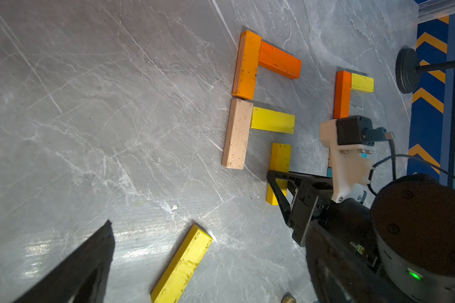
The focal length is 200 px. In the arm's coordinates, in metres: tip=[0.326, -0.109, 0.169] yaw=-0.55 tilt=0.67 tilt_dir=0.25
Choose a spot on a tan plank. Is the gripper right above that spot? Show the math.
Tan plank: pixel (236, 133)
Where the gripper would land: (147, 169)
Gap right in the image ≈ 0.115 m
Gap up in the image ≈ 0.035 m
Image right, in the arm's axes = (cos(yaw), sin(yaw)) = (cos(-0.55), sin(-0.55)) = (0.853, -0.523)
Image up, in the arm's axes = (-sin(yaw), cos(yaw)) = (0.523, 0.853)
Move = gap right × image right + gap up × image up = 0.115 × (0.853, -0.523) + 0.035 × (0.523, 0.853) = (0.116, -0.030) m
New position = tip + move = (0.326, -0.109) + (0.116, -0.030) = (0.442, -0.139) m
Distance to move = √(0.116² + (-0.030)²) = 0.120 m
Lined up (within 0.02 m)? 0.120 ≥ 0.02, so no
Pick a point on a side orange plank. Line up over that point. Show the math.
Side orange plank: pixel (246, 64)
Where the gripper would land: (147, 169)
Gap right in the image ≈ 0.129 m
Gap up in the image ≈ 0.125 m
Image right, in the arm's axes = (cos(yaw), sin(yaw)) = (cos(-0.55), sin(-0.55)) = (0.853, -0.523)
Image up, in the arm's axes = (-sin(yaw), cos(yaw)) = (0.523, 0.853)
Move = gap right × image right + gap up × image up = 0.129 × (0.853, -0.523) + 0.125 × (0.523, 0.853) = (0.175, 0.039) m
New position = tip + move = (0.326, -0.109) + (0.175, 0.039) = (0.501, -0.070) m
Distance to move = √(0.175² + 0.039²) = 0.179 m
Lined up before the move (within 0.02 m)? 0.179 ≥ 0.02, so no
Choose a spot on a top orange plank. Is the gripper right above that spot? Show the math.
Top orange plank: pixel (279, 60)
Where the gripper would land: (147, 169)
Gap right in the image ≈ 0.193 m
Gap up in the image ≈ 0.138 m
Image right, in the arm's axes = (cos(yaw), sin(yaw)) = (cos(-0.55), sin(-0.55)) = (0.853, -0.523)
Image up, in the arm's axes = (-sin(yaw), cos(yaw)) = (0.523, 0.853)
Move = gap right × image right + gap up × image up = 0.193 × (0.853, -0.523) + 0.138 × (0.523, 0.853) = (0.237, 0.017) m
New position = tip + move = (0.326, -0.109) + (0.237, 0.017) = (0.563, -0.092) m
Distance to move = √(0.237² + 0.017²) = 0.238 m
Lined up (within 0.02 m)? 0.238 ≥ 0.02, so no
